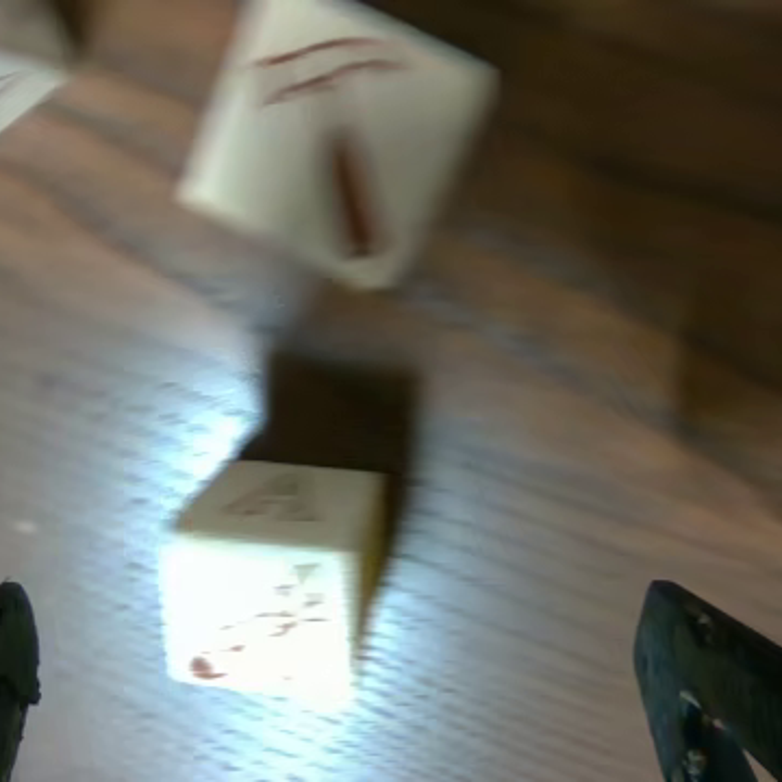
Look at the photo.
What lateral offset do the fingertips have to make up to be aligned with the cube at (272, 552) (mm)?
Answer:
About 8 millimeters to the left, I think.
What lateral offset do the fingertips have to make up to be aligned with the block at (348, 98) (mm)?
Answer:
About 3 millimeters to the right, I think.
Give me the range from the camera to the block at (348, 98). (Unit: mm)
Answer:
89 millimeters.
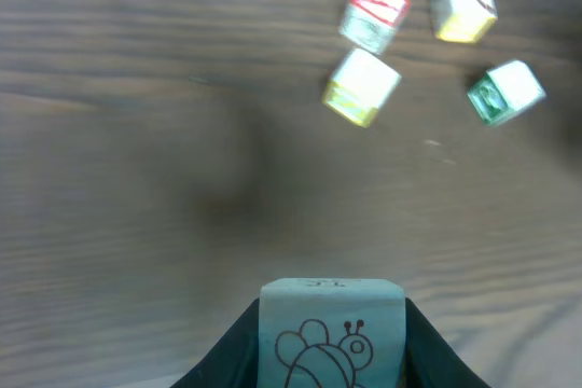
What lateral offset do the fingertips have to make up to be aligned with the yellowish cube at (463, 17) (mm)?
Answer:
About 98 millimeters to the right, I think.
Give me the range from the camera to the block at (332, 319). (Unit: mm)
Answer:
77 millimeters.
